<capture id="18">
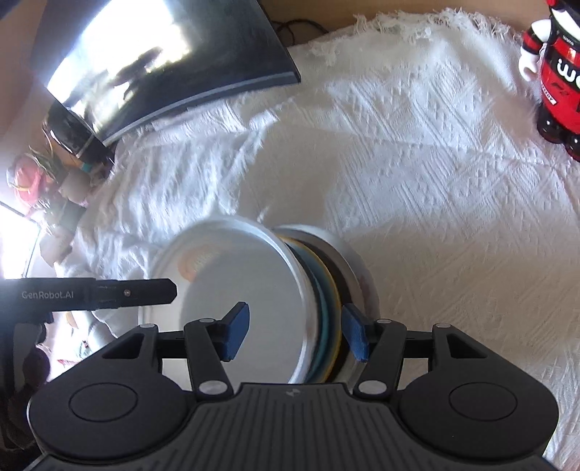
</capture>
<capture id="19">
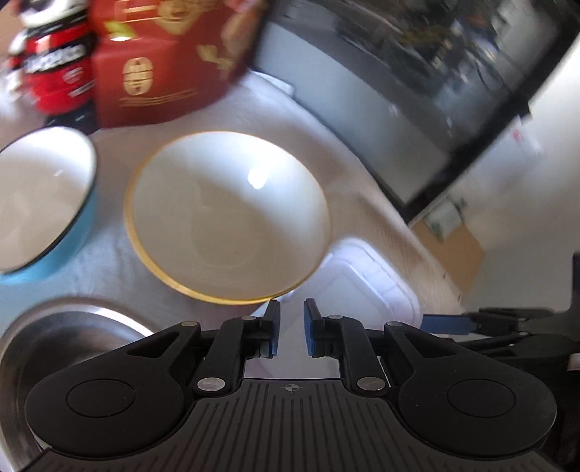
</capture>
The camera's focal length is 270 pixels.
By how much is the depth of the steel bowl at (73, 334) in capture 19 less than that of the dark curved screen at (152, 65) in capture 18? 8.1 inches
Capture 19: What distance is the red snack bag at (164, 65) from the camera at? about 8.4 inches
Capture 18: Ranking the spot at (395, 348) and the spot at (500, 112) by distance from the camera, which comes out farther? the spot at (500, 112)
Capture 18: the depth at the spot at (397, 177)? about 11.1 inches
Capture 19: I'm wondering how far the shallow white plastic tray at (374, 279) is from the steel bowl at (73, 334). about 10.6 inches
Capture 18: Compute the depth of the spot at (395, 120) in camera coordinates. about 11.3 inches
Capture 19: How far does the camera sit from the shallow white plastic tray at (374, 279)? about 10.5 inches
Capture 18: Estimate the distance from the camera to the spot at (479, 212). about 9.0 inches
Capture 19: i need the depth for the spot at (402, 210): about 11.7 inches
